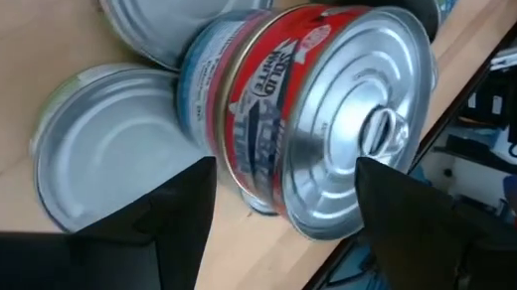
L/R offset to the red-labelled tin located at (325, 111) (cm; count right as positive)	+1.6
